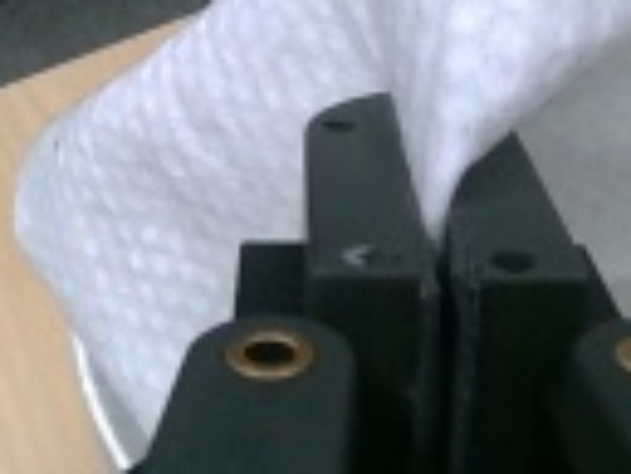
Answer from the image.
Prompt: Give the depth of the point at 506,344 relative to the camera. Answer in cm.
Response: 7.7 centimetres

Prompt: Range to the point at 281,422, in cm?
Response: 6.5 centimetres

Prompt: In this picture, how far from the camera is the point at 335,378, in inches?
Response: 2.7 inches

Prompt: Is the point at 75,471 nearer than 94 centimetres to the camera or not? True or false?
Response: true

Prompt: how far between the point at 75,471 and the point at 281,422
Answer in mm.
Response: 442 millimetres

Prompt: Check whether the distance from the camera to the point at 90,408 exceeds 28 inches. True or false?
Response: false

